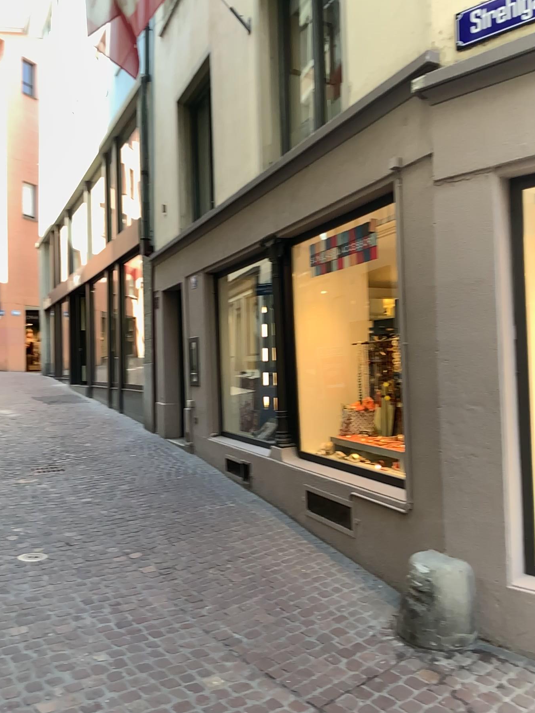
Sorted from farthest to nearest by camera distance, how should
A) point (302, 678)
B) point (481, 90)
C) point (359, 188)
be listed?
point (359, 188) > point (481, 90) > point (302, 678)

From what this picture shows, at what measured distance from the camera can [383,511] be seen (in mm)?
4368

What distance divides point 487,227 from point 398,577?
2.25 meters

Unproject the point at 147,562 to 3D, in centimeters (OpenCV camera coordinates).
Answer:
(-89, 153, 476)

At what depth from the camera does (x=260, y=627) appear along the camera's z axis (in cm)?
374

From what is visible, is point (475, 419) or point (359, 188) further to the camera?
point (359, 188)

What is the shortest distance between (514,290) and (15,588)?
11.9 feet

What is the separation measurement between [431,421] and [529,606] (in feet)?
3.67

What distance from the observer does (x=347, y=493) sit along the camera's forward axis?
15.8 ft

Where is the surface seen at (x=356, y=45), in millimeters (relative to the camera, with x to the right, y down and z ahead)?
(626, -2190, 4473)

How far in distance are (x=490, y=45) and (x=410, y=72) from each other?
0.50 meters

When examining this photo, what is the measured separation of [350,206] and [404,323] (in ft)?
4.20

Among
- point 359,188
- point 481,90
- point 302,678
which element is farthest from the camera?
point 359,188

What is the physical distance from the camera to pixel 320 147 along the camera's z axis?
492 cm

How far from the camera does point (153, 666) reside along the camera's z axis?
3.30 meters

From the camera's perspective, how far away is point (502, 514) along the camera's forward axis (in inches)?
137

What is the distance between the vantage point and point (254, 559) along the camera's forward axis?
190 inches

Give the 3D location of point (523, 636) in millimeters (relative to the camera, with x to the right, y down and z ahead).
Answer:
(1377, 1508, 3419)

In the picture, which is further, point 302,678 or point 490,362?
point 490,362

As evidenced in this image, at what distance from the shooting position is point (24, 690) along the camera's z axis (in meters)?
3.04

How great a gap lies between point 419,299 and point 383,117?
1310mm

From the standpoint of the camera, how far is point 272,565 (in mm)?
4682
